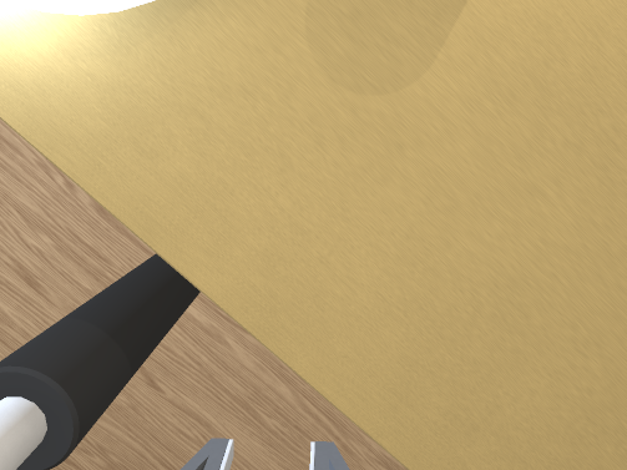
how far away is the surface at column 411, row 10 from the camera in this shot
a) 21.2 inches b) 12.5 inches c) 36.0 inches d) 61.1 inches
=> b)
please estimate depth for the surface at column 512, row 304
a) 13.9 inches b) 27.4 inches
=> a)
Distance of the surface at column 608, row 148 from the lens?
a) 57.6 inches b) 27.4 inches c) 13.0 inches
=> c)
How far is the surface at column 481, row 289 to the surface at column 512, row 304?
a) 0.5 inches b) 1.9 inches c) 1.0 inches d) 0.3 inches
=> c)
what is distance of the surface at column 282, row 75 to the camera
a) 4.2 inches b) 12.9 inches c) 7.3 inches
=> b)
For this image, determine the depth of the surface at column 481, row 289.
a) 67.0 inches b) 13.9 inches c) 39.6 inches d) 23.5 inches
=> b)
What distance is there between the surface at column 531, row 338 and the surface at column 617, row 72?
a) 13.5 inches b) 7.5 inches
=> b)
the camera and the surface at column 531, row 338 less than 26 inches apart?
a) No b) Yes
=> b)
